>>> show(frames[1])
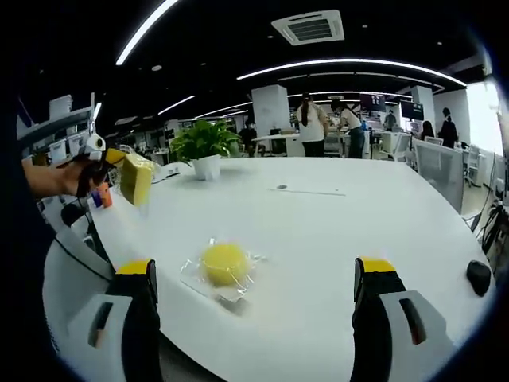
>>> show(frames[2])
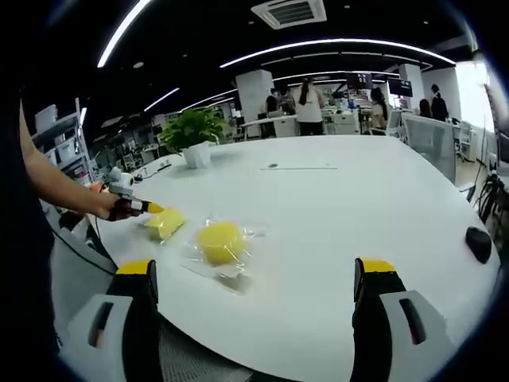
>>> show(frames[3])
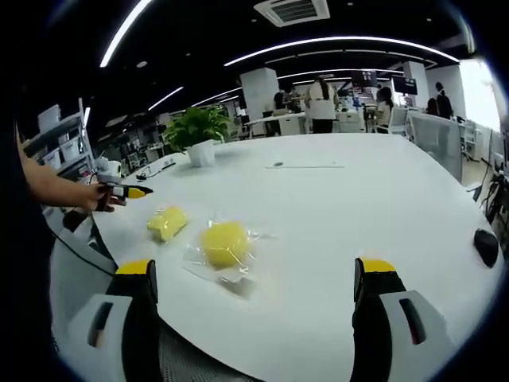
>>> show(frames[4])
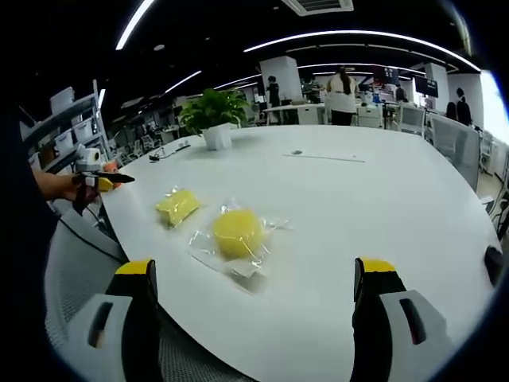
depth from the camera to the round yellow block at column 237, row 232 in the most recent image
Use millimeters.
about 243 mm
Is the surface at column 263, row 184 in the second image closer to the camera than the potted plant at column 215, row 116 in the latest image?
yes
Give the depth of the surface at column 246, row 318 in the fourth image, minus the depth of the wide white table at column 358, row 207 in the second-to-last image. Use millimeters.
-172 mm
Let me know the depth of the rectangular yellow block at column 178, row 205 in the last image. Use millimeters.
about 354 mm
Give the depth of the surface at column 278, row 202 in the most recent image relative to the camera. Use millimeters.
about 368 mm
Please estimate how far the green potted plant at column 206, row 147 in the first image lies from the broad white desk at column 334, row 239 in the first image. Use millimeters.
about 731 mm
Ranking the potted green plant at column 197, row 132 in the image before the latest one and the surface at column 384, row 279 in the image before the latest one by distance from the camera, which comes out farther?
the potted green plant at column 197, row 132 in the image before the latest one
